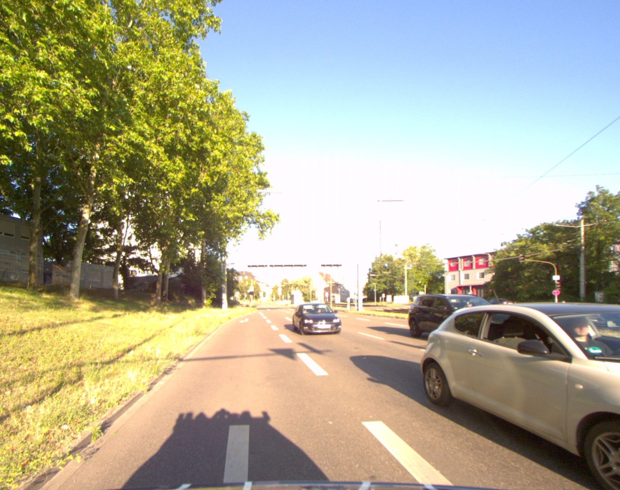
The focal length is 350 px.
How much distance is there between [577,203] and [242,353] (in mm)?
56162

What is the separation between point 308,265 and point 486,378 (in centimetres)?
3891

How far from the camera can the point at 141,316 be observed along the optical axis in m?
20.4

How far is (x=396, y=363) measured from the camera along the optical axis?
9050mm

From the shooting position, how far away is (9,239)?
2556cm

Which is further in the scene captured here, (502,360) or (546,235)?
(546,235)

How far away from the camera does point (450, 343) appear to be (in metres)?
5.05

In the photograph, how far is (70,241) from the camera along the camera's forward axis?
3202 cm

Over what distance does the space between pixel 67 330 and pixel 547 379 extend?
13.0 m

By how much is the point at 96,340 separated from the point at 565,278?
61.2m

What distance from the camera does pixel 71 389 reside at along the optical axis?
5610 mm

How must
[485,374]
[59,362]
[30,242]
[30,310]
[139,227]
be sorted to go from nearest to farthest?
[485,374]
[59,362]
[30,310]
[30,242]
[139,227]

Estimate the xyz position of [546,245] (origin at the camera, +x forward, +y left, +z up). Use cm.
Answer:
(5464, -3105, -68)

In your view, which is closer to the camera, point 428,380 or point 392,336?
point 428,380

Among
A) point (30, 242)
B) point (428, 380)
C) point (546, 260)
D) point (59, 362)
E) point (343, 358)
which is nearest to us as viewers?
point (428, 380)

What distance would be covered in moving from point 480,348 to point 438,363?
720 millimetres

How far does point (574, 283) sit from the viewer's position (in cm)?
5421

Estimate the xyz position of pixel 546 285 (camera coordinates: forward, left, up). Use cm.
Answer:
(5483, -3183, -613)

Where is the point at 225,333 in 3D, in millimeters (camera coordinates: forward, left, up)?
(17703, 4623, -4645)

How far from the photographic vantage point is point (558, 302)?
170 feet

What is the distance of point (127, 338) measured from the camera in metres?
12.1

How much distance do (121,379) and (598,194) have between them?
59.2 m

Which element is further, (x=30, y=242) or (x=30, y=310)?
(x=30, y=242)
